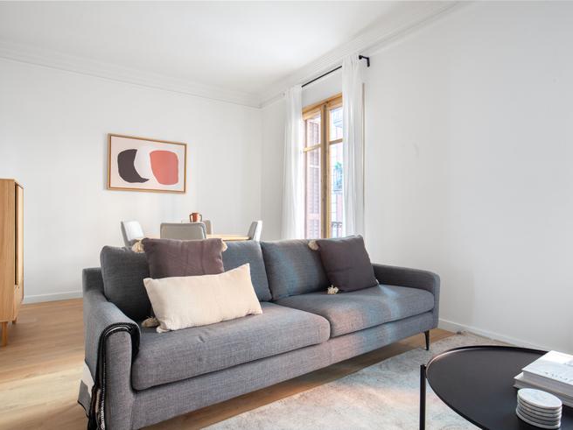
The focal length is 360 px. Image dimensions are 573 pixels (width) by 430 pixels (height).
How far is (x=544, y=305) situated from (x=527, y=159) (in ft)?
3.38

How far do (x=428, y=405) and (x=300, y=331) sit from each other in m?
0.74

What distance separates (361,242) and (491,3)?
2.11m

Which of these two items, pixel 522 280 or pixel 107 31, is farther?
pixel 107 31

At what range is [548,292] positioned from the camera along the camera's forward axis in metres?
2.55

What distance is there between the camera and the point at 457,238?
3.09 meters

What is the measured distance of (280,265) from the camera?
253 cm

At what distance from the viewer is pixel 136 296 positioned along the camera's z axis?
6.30ft

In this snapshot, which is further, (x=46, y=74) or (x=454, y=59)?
(x=46, y=74)

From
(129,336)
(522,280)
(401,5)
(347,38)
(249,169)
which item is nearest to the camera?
(129,336)

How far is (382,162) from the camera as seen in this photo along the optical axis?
12.2 ft

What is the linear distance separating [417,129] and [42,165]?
4.08 metres

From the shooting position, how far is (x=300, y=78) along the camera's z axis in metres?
4.77

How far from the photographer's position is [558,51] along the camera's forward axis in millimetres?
2510

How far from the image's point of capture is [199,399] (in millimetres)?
1547

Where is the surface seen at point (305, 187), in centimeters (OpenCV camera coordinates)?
(26, -36, 489)

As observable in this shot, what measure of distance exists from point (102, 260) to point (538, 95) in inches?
120

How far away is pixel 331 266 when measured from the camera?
2632mm

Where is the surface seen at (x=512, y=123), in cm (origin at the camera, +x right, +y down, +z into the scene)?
(168, -68, 275)

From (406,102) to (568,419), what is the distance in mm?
2951

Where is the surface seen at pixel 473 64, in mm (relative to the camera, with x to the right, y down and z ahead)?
(1520, -1223, 2991)

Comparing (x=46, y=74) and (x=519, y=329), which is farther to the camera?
(x=46, y=74)

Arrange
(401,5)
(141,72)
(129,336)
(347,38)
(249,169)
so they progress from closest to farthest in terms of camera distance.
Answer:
(129,336)
(401,5)
(347,38)
(141,72)
(249,169)
